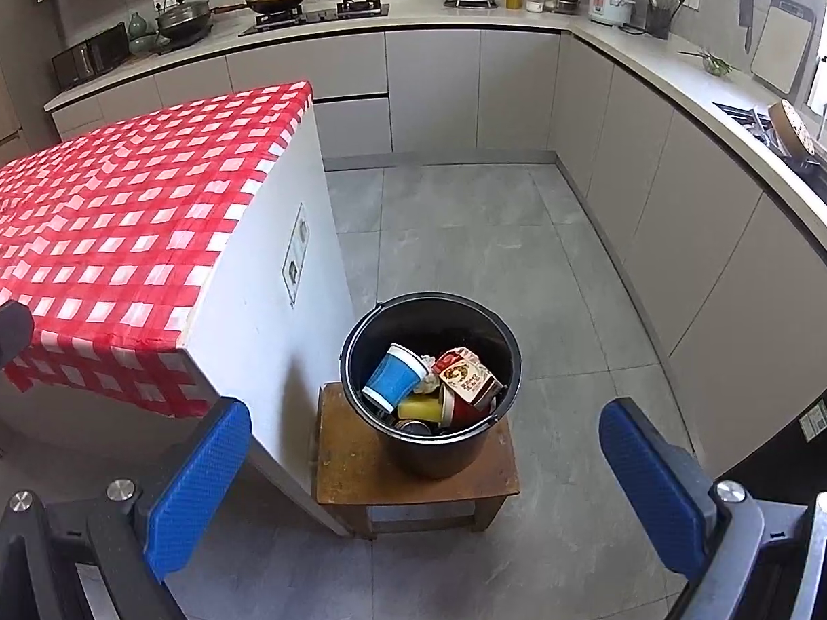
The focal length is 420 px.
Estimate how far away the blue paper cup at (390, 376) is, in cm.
57.9
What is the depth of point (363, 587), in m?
0.827
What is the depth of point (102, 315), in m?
0.340
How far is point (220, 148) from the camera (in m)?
0.581
